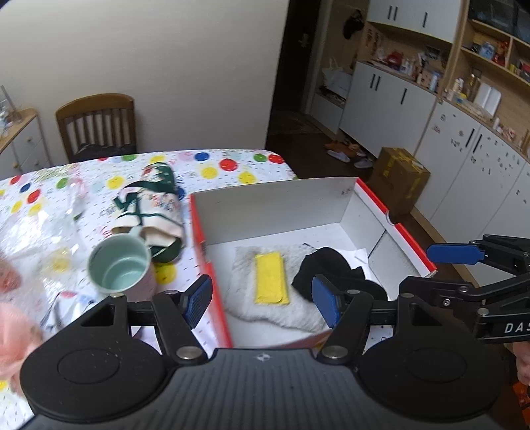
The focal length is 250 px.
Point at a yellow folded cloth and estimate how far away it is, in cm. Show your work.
Pixel: (270, 278)
Endpoints: (255, 278), (286, 278)
Span in the image = 286 - 255 = 31 px
True span ≈ 4.2 cm
Depth = focal length × true span / span in the image = 250 × 4.2 / 31 = 33.9 cm
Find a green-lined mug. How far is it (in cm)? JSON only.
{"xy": [121, 268], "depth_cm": 30.2}
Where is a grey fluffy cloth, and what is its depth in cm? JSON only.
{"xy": [245, 301], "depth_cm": 30.9}
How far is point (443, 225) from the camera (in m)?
1.477
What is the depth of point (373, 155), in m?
2.226
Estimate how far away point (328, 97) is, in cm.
255.5
